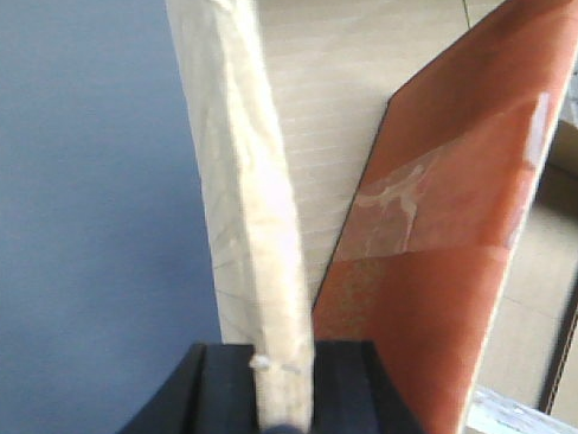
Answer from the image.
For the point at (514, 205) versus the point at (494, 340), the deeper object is the point at (494, 340).
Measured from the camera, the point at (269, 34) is 29.4cm away.
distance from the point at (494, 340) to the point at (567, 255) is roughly 6.1cm
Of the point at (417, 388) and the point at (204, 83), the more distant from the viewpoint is the point at (417, 388).
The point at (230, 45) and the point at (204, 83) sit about 2.0cm from each other.
